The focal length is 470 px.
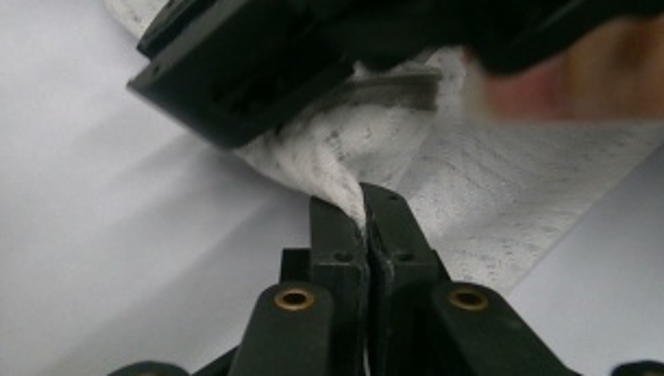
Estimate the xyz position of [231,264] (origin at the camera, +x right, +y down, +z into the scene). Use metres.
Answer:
(-0.023, 0.018, 0.108)

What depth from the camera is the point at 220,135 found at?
0.094 m

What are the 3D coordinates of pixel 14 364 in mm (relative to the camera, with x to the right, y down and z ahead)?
(-63, 35, 89)

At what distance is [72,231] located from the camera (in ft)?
0.346

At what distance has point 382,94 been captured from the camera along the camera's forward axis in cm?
10.5

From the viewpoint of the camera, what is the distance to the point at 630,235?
132mm

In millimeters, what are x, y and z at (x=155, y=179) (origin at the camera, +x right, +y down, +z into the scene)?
(-44, -2, 116)

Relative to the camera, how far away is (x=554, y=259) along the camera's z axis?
0.124m

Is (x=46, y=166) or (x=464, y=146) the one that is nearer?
(x=46, y=166)

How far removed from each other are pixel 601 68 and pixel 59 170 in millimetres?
115

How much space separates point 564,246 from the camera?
0.127 m

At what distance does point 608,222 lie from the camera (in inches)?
5.26

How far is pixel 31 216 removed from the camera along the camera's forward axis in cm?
10.6

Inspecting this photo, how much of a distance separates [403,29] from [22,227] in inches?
3.71

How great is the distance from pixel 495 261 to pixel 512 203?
2.0 cm

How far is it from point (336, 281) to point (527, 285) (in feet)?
0.223

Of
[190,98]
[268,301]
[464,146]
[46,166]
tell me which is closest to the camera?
[268,301]

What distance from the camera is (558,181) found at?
0.137 m

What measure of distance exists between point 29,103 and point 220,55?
73 mm

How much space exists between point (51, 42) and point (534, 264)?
14.7 centimetres

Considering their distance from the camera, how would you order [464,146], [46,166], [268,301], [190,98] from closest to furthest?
[268,301] → [190,98] → [46,166] → [464,146]

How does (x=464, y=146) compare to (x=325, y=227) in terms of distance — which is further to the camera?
(x=464, y=146)
